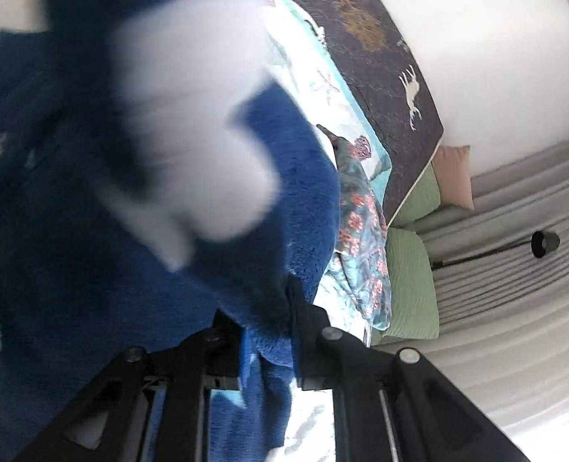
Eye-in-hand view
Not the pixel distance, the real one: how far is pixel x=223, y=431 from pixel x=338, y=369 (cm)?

8.2

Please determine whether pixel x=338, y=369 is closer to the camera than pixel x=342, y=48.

yep

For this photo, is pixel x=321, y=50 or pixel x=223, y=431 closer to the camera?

pixel x=223, y=431

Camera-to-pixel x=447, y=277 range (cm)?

107.6

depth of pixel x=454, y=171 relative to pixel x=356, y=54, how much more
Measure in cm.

42.8

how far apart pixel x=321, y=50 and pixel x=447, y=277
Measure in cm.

113.2

